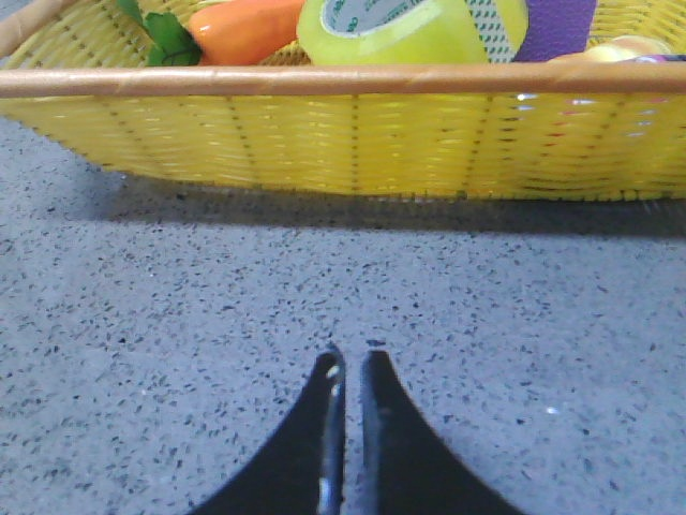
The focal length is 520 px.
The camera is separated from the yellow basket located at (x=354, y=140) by 20 cm.
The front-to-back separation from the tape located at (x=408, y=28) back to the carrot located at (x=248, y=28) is 10 cm.
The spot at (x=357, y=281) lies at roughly 20 cm from the camera.
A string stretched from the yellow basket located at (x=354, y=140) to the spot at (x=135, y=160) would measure 10 cm.
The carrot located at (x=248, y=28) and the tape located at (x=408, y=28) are 14 cm apart.
